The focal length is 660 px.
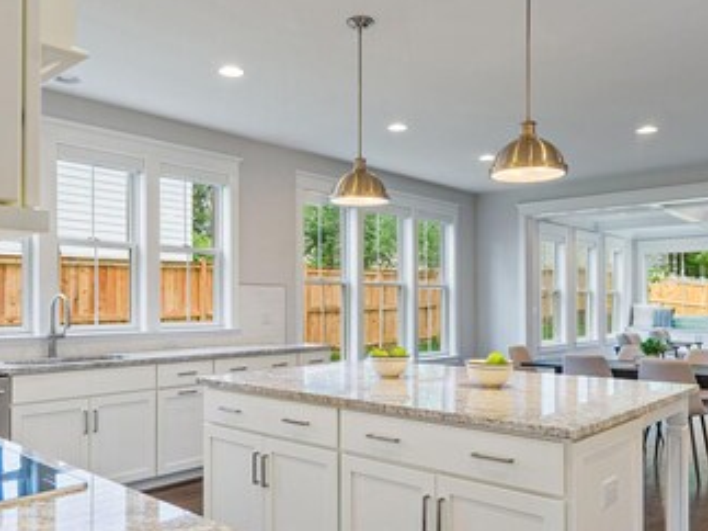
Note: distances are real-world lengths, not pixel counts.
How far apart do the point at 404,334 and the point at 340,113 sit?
3.06 metres

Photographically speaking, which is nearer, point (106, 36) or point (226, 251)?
point (106, 36)

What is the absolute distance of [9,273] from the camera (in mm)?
4351

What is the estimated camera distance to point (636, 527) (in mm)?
2220

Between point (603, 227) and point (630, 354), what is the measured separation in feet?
13.2

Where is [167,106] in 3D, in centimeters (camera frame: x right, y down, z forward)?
(-130, -110, 471)

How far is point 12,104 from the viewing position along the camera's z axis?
0.82 meters

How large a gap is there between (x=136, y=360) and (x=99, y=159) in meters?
1.48

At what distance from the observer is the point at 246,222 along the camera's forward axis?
555 cm

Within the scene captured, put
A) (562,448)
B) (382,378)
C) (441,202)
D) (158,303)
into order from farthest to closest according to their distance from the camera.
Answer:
(441,202) → (158,303) → (382,378) → (562,448)

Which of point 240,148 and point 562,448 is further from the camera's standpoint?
point 240,148

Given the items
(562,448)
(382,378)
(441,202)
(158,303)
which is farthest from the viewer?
(441,202)

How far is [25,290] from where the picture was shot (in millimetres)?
4382

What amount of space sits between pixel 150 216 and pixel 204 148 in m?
0.74

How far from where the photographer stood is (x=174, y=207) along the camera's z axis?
16.9ft

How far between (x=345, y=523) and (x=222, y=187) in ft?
11.7

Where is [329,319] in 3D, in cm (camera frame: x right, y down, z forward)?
(-23, 53, 637)

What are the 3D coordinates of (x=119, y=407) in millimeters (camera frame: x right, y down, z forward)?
(-1448, 880, 4063)

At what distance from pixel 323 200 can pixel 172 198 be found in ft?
5.09

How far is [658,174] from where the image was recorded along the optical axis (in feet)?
22.0

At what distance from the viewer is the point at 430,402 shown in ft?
7.53

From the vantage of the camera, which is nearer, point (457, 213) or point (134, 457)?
point (134, 457)

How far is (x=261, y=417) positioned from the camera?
2710 mm
